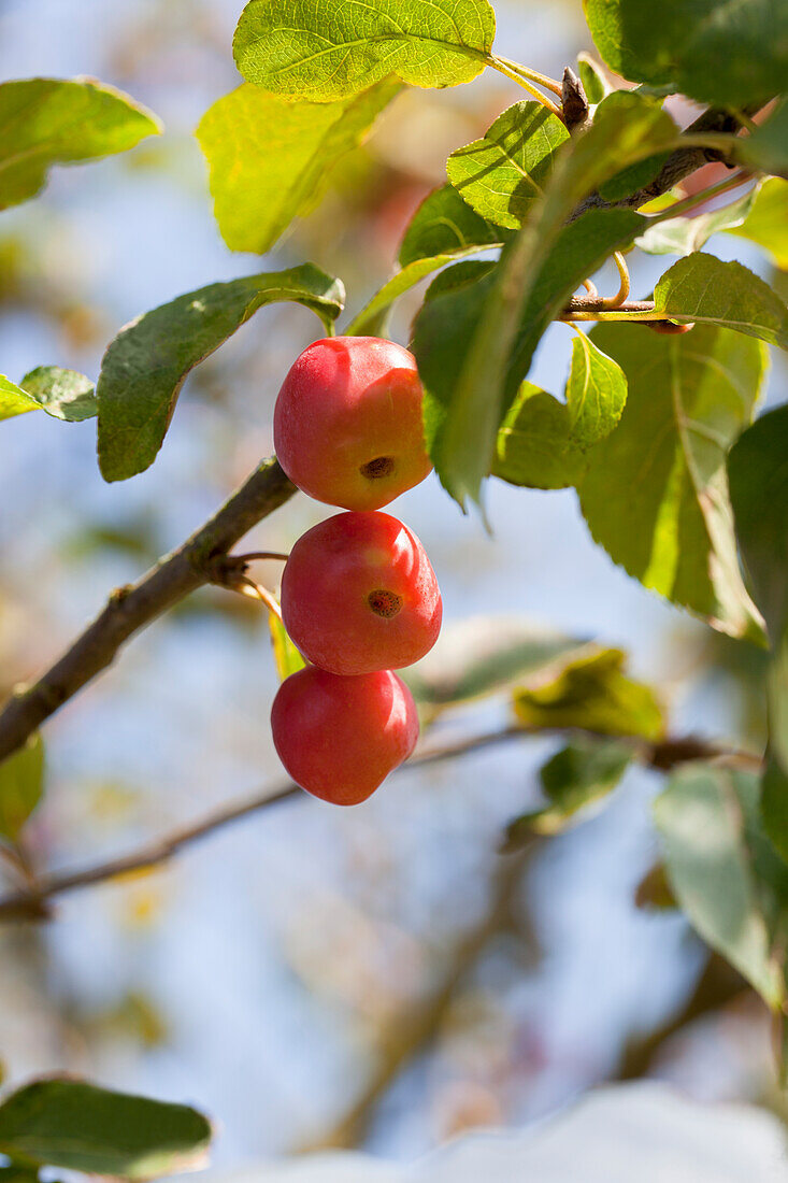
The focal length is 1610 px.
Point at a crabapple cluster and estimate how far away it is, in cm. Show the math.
Pixel: (353, 568)
Opposite edges: (349, 802), (356, 338)
Apparent size = sqrt((356 - 349)^2 + (802 - 338)^2) = 464 px
Real size: about 8.1 cm
Distance from the camera = focal length * real size / apparent size = 1610 * 8.1 / 464 = 28.1 cm
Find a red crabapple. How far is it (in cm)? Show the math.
Pixel: (352, 423)
Opposite edges: (347, 338), (357, 509)
Apparent size = sqrt((357 - 347)^2 + (509 - 338)^2) = 171 px
Real size: about 2.9 cm
Distance from the camera = focal length * real size / apparent size = 1610 * 2.9 / 171 = 27.3 cm
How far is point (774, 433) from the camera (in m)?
0.27
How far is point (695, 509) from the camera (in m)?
0.35
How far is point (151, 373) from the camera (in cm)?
27.8
